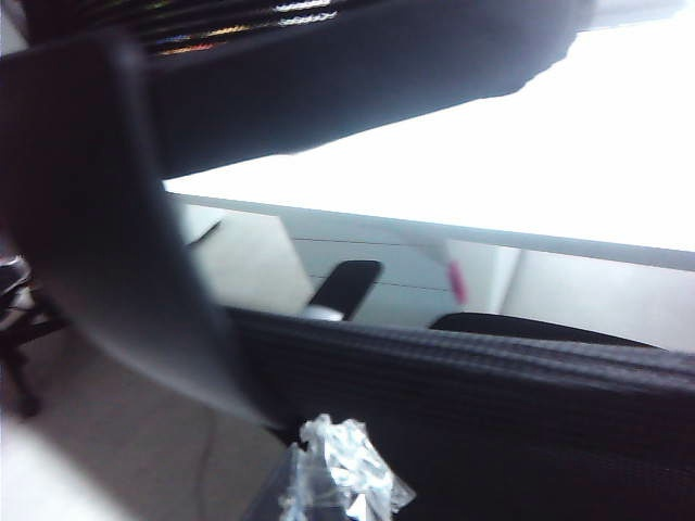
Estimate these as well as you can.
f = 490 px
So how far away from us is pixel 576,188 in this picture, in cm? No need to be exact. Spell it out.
fifty-five centimetres

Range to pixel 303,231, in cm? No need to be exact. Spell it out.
one hundred eighteen centimetres

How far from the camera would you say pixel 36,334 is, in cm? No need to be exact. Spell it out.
one hundred eighty-five centimetres

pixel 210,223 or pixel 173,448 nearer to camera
pixel 173,448

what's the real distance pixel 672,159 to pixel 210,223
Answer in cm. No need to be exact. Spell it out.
two hundred eighteen centimetres

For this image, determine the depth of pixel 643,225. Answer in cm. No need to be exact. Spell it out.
forty-eight centimetres

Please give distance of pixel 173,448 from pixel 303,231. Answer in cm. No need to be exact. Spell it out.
seventy-two centimetres

